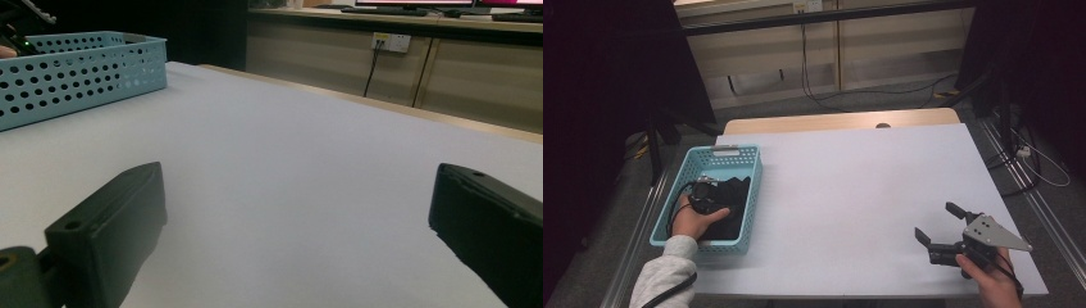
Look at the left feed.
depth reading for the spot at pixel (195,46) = 1189 millimetres.
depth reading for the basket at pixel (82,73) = 392 millimetres.
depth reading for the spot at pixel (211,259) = 189 millimetres.
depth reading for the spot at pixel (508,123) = 1185 millimetres.
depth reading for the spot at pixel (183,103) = 445 millimetres.
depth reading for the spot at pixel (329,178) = 274 millimetres.
